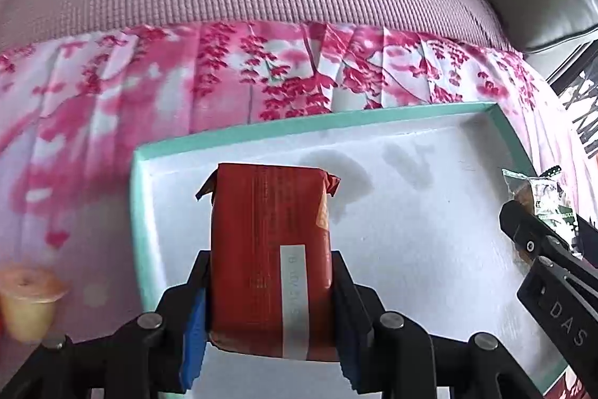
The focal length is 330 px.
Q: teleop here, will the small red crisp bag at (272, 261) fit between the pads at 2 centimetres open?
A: No
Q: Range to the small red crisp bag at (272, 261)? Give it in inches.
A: Estimated at 4.0 inches.
